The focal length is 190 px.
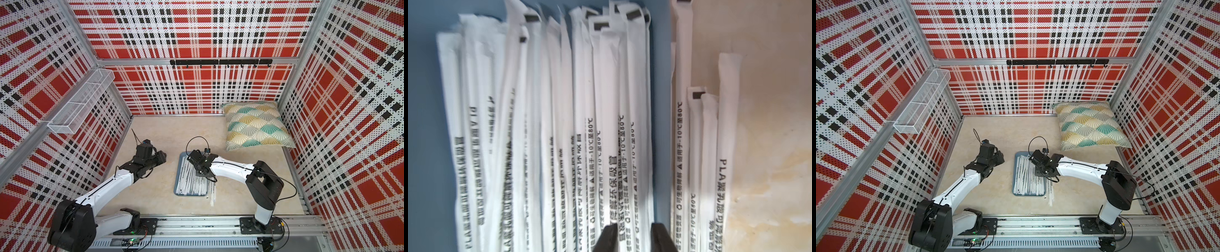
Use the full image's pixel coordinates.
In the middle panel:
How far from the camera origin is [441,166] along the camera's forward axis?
0.528ft

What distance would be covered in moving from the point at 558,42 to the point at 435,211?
15.8 centimetres

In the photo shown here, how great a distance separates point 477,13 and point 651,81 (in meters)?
0.12

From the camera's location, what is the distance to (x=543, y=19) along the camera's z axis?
13.5cm

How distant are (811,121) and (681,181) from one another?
0.322 ft

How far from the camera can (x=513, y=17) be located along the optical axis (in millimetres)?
135

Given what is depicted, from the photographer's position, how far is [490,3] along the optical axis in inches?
5.21

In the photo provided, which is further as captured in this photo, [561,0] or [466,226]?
[466,226]

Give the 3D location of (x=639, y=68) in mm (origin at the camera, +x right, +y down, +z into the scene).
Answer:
(21, -36, 127)

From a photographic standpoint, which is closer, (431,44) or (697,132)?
(697,132)

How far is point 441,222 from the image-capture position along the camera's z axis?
0.533 feet

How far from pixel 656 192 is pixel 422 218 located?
18.2cm

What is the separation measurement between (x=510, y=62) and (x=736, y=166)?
0.580 feet

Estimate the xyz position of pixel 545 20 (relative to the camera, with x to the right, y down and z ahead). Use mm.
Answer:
(-42, -66, 136)

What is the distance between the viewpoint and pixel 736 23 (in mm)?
124

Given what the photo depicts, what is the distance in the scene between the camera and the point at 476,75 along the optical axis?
5.85 inches

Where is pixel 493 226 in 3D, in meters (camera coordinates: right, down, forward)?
(-0.088, 0.073, 0.151)

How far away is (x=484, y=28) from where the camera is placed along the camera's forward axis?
0.470ft

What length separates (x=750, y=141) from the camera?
0.12 meters

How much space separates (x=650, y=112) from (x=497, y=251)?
0.16m
